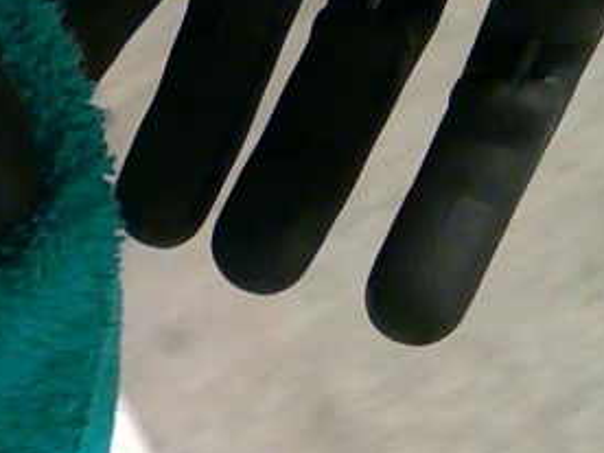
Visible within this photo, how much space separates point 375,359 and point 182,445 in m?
0.18

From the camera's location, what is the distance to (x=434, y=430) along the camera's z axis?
0.68 meters

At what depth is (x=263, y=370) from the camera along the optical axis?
2.335 ft

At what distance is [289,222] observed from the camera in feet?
0.45

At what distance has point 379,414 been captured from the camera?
68.7 centimetres

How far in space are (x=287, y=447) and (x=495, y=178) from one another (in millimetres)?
606

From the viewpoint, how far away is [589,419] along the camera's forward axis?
65.2 centimetres

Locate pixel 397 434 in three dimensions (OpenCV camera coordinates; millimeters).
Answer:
(73, 163, 683)

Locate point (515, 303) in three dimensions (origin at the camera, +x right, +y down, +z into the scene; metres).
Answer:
(0.154, 0.058, 0.668)

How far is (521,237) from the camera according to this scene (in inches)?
26.34

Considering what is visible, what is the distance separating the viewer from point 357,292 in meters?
0.69

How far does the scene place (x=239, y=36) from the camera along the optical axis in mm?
139

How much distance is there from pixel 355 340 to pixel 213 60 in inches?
22.49

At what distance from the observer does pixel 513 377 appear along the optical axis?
666 mm

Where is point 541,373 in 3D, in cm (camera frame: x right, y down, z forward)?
(17.3, 10.9, 66.1)
